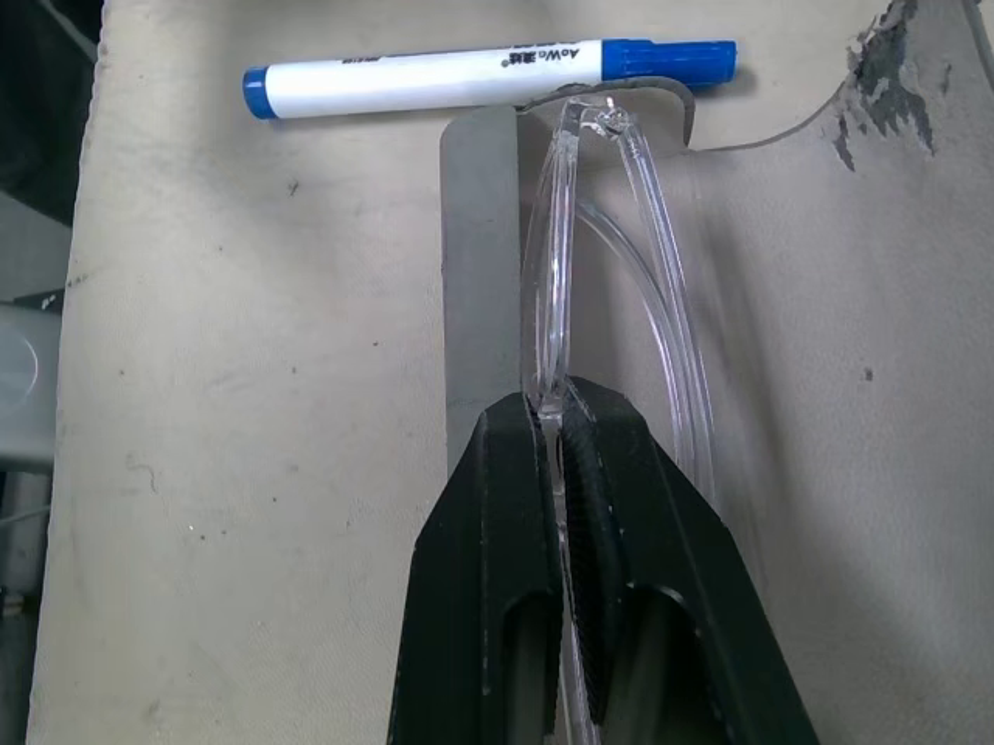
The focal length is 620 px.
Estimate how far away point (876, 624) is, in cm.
11.1
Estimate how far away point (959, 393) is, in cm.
12.0
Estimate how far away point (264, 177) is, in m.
0.17
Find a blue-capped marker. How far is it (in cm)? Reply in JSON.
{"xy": [519, 73], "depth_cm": 15.1}
